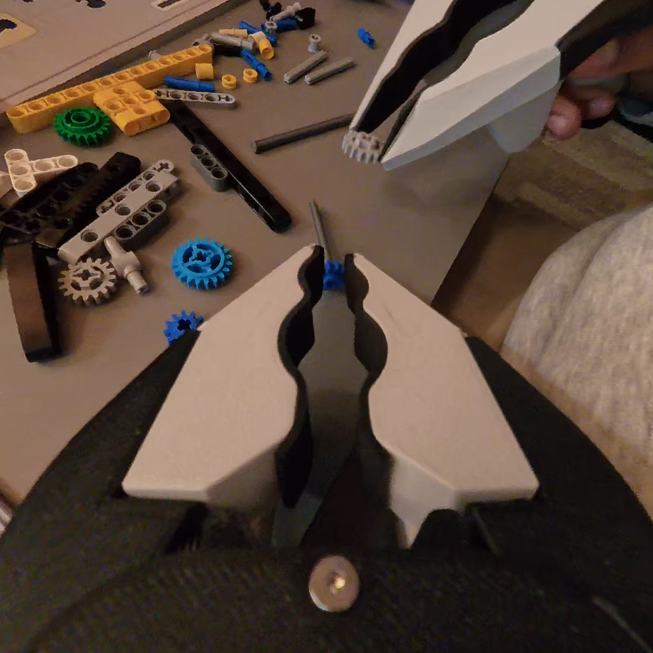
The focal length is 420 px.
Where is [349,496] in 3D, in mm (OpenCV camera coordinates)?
(8, 53, 139)

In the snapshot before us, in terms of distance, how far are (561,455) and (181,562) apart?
59mm

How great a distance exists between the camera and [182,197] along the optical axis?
0.582 feet

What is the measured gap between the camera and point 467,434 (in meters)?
0.074

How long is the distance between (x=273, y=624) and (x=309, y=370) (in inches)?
4.12

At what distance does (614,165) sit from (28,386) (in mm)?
1873

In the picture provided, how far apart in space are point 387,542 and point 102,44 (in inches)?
10.12

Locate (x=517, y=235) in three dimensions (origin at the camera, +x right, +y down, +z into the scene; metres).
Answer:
(0.099, -0.048, 0.210)

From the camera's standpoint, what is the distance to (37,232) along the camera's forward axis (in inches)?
5.91

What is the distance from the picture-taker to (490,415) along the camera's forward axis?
0.077 metres

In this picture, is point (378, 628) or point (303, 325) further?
point (303, 325)

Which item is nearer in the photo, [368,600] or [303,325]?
[368,600]

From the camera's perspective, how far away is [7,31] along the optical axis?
0.653 feet

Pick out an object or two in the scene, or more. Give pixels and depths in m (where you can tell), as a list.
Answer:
- small blue gear (332, 274)
- thin grey axle (316, 222): 0.175 m
- open instruction booklet (29, 10): 0.209 m
- yellow beam (111, 86): 0.190 m

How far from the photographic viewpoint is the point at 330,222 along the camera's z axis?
186 millimetres

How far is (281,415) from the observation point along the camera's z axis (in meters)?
0.078

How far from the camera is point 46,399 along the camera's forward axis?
0.134 m
